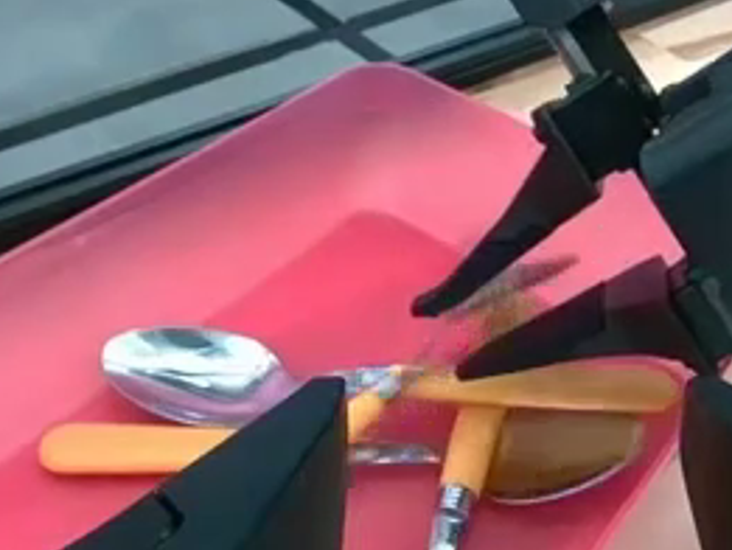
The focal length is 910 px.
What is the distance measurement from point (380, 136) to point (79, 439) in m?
0.16

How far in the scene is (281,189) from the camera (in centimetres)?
39.0

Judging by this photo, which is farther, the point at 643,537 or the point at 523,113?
the point at 523,113

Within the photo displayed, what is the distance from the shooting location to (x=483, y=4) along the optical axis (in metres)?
2.43

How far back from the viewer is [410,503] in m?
0.29

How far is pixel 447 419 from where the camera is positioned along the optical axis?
0.31 m

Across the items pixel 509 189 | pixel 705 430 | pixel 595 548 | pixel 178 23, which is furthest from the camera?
pixel 178 23

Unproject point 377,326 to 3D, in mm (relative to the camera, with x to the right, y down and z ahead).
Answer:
(5, 20, 351)

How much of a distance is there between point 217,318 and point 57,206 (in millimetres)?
79

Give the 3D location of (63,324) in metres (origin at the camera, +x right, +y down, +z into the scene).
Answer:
(-0.104, 0.017, 0.323)

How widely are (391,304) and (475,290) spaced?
0.08m

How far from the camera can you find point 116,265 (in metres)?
0.34

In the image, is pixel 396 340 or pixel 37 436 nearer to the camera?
pixel 37 436

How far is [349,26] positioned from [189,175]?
6.570ft

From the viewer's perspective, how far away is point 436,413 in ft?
1.01

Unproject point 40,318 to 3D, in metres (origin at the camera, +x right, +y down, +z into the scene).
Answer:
(-0.109, 0.015, 0.316)

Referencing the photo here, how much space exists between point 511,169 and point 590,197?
0.289ft

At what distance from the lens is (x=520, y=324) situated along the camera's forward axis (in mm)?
284

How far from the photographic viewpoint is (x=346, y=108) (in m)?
0.36

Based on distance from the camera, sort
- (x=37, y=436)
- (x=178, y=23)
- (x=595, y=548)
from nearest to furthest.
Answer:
(x=595, y=548) < (x=37, y=436) < (x=178, y=23)

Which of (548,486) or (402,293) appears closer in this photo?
(548,486)

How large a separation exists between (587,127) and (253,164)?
0.578 feet

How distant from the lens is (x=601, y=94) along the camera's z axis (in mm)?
236
